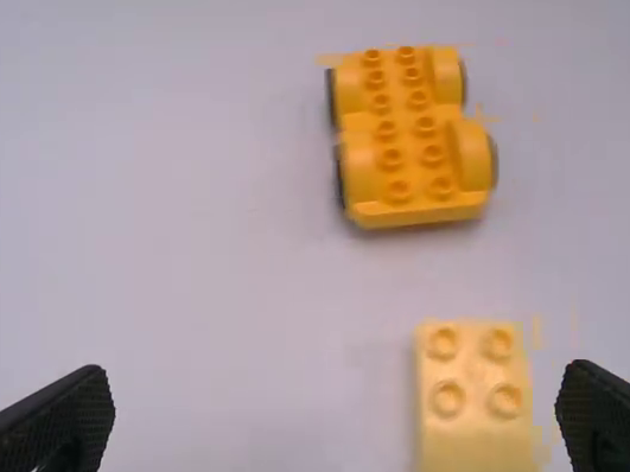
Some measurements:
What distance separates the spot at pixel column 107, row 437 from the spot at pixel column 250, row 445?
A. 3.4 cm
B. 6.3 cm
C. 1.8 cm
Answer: B. 6.3 cm
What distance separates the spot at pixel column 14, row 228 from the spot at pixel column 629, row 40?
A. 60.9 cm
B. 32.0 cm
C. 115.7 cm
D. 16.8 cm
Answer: B. 32.0 cm
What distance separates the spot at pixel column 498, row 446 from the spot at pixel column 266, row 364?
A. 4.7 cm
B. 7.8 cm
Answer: B. 7.8 cm
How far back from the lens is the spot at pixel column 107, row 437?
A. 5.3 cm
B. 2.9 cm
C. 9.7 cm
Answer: C. 9.7 cm
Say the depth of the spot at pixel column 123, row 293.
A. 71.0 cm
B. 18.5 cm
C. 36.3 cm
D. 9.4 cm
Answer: B. 18.5 cm
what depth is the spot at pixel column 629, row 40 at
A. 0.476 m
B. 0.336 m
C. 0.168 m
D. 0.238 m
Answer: D. 0.238 m
